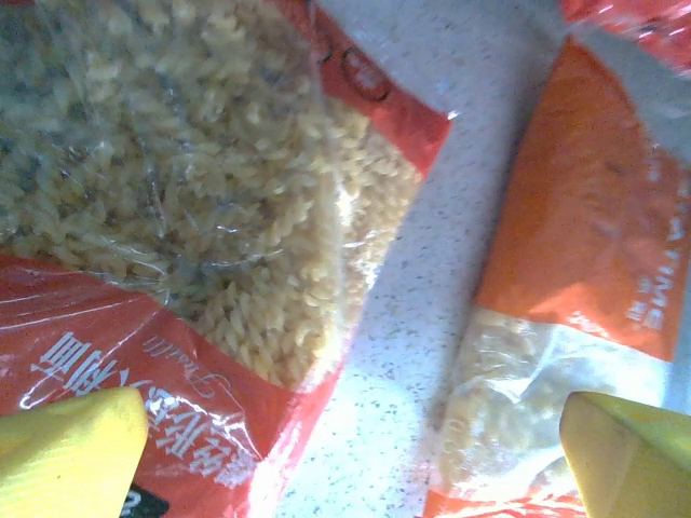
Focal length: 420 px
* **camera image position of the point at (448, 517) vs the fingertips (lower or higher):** Lower
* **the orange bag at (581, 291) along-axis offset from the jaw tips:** 5.0 inches
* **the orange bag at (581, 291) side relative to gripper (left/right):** Right
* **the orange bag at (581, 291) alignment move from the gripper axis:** 4.8 inches to the right and 1.8 inches down
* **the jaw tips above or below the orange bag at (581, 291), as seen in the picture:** Below
